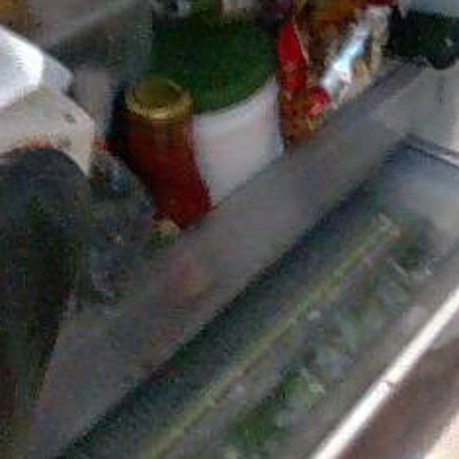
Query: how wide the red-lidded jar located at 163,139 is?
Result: 41 mm.
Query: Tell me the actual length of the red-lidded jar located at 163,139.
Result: 91 mm.
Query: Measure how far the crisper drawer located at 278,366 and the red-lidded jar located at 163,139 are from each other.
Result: 192 mm.
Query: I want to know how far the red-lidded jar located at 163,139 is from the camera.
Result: 472 mm.
